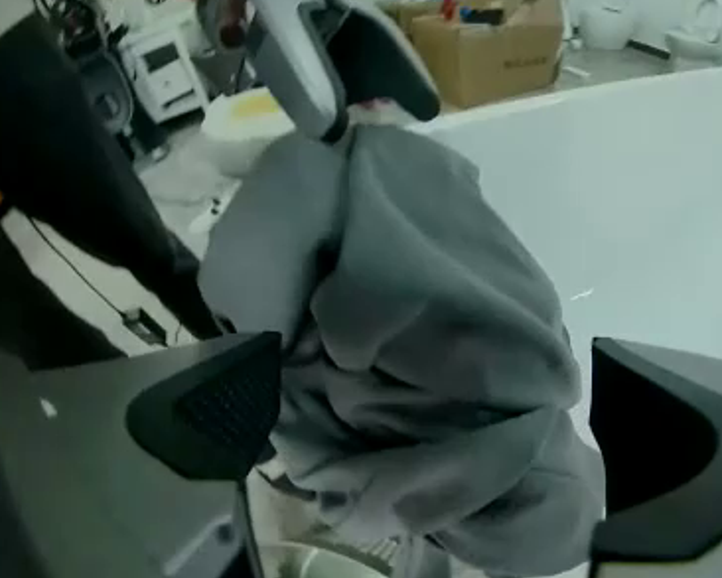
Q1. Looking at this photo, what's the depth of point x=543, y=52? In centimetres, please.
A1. About 111.6 cm.

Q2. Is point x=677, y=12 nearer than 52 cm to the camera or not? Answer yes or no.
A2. No.

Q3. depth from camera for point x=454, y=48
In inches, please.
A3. About 43.5 in.

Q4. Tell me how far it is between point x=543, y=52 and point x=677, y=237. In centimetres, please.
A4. About 136.9 cm.

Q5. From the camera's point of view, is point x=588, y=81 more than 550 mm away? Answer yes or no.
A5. Yes.

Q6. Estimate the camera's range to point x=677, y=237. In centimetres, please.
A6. About 53.8 cm.

